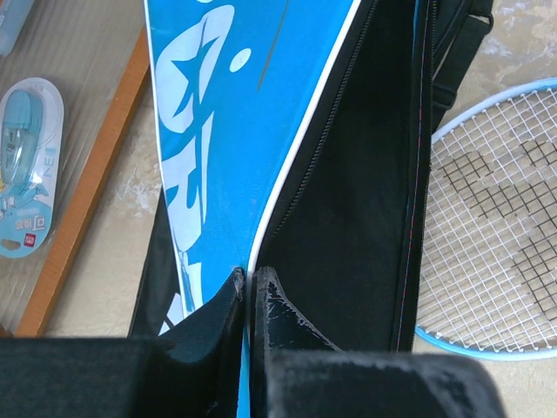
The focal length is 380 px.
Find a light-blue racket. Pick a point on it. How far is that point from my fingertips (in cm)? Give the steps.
Where the fingertips would meet: pixel (257, 276), depth ≈ 14.8 cm
Light-blue racket: pixel (531, 282), depth ≈ 28.2 cm
Forward = object depth - fingertip depth = 28.2 - 14.8 = 13.4 cm
Right of the fingertips ≈ 20.1 cm
Down from the fingertips ≈ 2.8 cm
Distance = sqrt(forward^2 + right^2 + down^2) = sqrt(13.4^2 + 20.1^2 + 2.8^2) = 24.3 cm
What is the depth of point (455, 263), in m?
0.294
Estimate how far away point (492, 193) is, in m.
0.288
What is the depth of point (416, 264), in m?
0.298
